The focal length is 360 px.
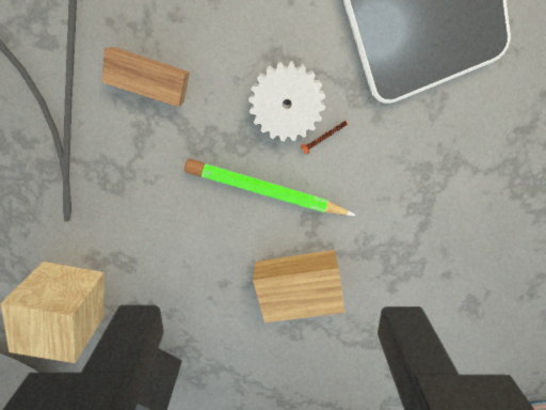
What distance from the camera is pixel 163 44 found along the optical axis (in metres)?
0.196

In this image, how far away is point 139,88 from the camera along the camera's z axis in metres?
0.194

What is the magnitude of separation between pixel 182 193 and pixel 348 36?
5.38 inches

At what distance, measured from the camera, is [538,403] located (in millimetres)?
311

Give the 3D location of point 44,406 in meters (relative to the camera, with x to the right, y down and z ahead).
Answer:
(-0.051, 0.045, 0.080)

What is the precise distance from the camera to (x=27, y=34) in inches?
7.71

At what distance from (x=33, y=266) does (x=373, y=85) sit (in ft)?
0.878

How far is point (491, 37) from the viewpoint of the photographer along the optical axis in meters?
0.182

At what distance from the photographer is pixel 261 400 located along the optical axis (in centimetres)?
32.8

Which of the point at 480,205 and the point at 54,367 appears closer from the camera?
the point at 480,205

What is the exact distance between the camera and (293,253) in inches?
10.03

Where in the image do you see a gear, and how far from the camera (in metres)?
(280, 90), 0.194 metres

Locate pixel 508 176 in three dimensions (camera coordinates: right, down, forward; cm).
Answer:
(14.7, -1.8, 22.4)

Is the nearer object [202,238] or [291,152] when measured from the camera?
[291,152]

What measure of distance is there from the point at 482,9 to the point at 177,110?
0.553 ft

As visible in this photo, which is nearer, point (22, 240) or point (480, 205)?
point (480, 205)

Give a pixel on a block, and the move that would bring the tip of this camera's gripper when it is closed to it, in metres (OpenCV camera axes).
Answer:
[299,286], offset (0.018, 0.018, 0.126)

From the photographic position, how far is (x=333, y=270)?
0.234m

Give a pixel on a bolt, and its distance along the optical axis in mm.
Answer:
(323, 137), 212 mm

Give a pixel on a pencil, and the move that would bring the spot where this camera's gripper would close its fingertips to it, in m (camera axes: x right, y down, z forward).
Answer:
(261, 187), offset (-0.006, -0.048, 0.107)

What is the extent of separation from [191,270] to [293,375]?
13.5 cm
